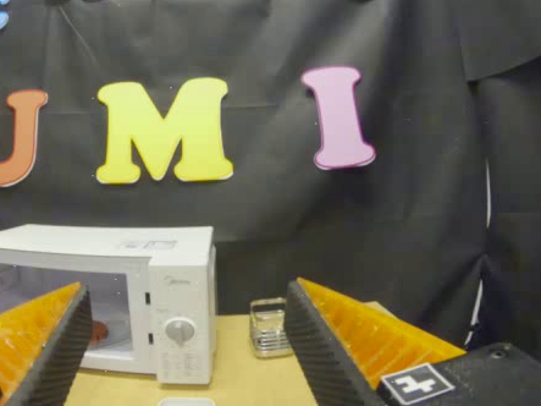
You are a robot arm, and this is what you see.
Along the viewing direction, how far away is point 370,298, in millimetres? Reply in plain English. From the lens, point 370,298 is about 1053mm away.
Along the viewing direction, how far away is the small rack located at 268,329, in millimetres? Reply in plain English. From the lens, the small rack located at 268,329 is about 759mm away.
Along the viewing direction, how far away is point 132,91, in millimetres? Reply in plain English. From the lens, point 132,91 is about 975mm away.
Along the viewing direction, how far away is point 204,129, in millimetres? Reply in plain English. From the lens, point 204,129 is about 1001mm away.
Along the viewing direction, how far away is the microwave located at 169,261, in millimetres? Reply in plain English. From the lens, the microwave located at 169,261 is about 527mm away.
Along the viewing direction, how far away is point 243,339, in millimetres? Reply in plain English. From the lens, point 243,339 is about 765mm away.
